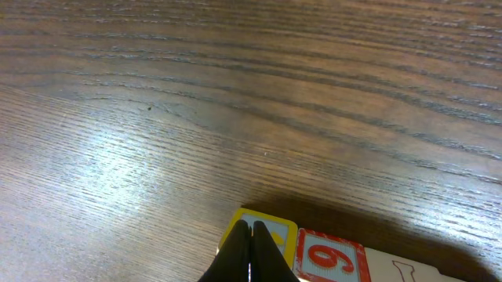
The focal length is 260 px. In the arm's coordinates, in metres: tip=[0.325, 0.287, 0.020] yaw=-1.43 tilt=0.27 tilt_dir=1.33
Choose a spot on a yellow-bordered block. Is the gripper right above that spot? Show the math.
Yellow-bordered block: at (283, 228)
Spot straight below the gripper: (263, 195)
Offset right in the picture ≈ 0.012 m
Offset up in the picture ≈ -0.011 m
Picture right, in the arm's axes = (cos(yaw), sin(yaw)) = (cos(-1.43), sin(-1.43)) = (0.140, -0.990)
Picture up, in the arm's axes = (-sin(yaw), cos(yaw)) = (0.990, 0.140)
Move = offset right × picture right + offset up × picture up = 0.012 × (0.140, -0.990) + (-0.011) × (0.990, 0.140) = (-0.009, -0.013) m
Target = tip + move = (0.325, 0.287) + (-0.009, -0.013) = (0.316, 0.274) m
Length of the move = √((-0.009)² + (-0.013)²) = 0.016 m
Lined up (within 0.02 m)? 0.016 < 0.02, so yes
